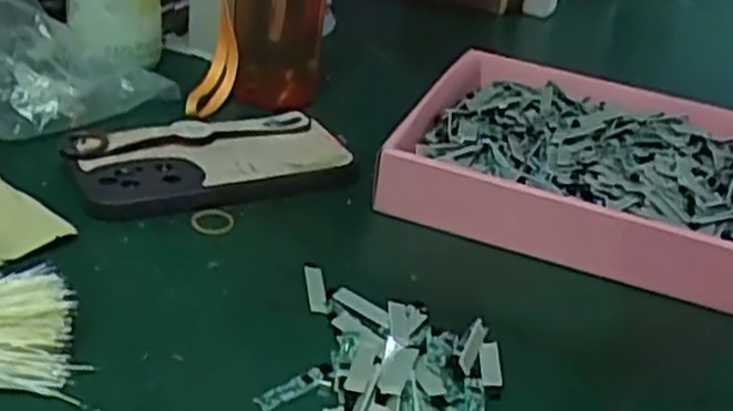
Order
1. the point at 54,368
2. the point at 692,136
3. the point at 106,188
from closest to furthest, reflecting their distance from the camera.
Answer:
the point at 54,368 < the point at 106,188 < the point at 692,136

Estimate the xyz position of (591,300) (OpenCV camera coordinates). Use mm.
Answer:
(118, 50, 431)

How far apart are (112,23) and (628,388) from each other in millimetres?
439

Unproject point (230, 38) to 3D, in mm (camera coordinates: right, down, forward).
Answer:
(-96, -119, 594)

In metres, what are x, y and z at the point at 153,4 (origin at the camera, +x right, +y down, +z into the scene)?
(-0.155, -0.146, 0.612)

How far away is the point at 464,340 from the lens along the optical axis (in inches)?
14.77

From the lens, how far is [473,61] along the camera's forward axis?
62.9cm

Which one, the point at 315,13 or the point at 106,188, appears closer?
the point at 106,188

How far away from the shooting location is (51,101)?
1.679 ft

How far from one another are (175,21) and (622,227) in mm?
425

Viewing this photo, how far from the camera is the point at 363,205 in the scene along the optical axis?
0.478 m

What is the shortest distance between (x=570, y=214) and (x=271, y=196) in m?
0.164

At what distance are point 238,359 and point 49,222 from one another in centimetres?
13.7

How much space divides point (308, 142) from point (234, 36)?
12.4 centimetres

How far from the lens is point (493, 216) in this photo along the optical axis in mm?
448

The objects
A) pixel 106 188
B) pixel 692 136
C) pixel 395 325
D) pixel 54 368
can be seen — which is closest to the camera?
pixel 54 368

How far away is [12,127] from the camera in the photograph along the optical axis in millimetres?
490

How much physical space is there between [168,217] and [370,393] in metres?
0.171

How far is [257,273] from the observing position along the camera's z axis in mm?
408

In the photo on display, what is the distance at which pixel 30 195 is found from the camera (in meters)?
0.443

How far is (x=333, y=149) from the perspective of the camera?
1.694 feet

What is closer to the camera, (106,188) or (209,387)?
(209,387)
